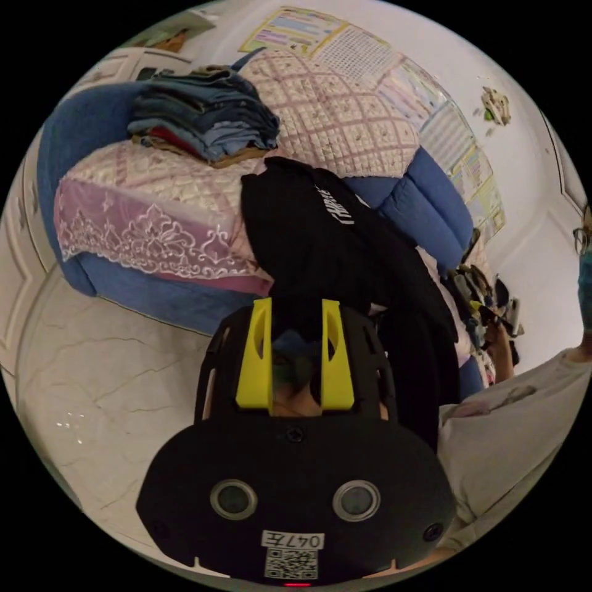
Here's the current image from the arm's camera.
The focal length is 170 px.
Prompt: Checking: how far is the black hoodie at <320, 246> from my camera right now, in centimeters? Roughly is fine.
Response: 47

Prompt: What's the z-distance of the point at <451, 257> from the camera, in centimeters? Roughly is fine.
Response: 167

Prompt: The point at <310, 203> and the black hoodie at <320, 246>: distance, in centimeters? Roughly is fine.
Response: 26

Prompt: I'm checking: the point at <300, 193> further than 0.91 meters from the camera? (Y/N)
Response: N

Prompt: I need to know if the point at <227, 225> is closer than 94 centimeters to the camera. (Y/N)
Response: Y

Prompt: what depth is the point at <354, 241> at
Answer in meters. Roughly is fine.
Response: 0.61

